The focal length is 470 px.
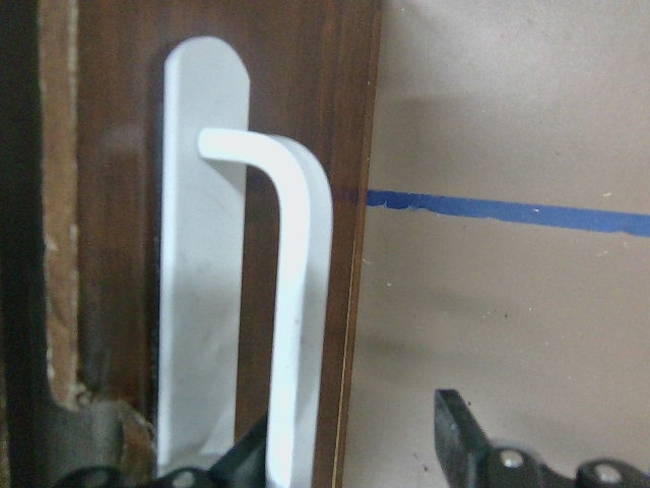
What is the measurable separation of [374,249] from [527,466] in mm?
174

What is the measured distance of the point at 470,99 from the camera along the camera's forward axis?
0.789 feet

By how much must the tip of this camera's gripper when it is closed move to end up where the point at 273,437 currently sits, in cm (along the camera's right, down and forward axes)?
(-2.5, -1.0, -4.4)

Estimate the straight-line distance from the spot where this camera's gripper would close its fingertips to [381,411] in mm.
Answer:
130

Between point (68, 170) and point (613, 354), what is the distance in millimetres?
234

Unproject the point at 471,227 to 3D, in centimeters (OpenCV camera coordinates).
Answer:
(7.6, -1.0, 24.6)

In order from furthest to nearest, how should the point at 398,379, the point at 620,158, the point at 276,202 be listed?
the point at 398,379
the point at 620,158
the point at 276,202

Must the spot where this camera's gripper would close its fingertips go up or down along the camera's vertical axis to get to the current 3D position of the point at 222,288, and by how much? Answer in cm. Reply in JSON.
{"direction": "up", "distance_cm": 4.5}

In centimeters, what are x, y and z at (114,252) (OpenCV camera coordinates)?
(-5.2, 0.2, 11.6)

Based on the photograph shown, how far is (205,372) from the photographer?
0.476 ft

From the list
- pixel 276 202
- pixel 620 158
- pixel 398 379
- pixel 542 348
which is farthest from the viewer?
pixel 398 379

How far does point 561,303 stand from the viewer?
0.752 feet

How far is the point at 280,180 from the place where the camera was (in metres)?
0.11

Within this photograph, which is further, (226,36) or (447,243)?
(447,243)

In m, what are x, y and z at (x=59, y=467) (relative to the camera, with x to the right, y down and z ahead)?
(-0.067, 0.055, 0.117)

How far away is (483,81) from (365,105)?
0.06m

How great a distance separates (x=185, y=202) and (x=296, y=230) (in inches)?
1.41

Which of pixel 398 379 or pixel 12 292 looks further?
pixel 398 379

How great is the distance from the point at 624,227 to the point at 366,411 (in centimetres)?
17.2

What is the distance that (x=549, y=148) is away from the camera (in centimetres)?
22.5

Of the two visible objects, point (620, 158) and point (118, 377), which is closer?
point (118, 377)

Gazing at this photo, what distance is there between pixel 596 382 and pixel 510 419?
0.05m

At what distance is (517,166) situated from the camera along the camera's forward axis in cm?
23.3

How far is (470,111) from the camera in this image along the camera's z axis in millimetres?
241

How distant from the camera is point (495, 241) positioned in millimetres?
241

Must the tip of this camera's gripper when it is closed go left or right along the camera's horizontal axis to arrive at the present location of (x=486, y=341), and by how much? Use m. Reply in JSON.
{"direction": "right", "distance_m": 0.072}

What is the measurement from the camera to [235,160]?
0.12 m
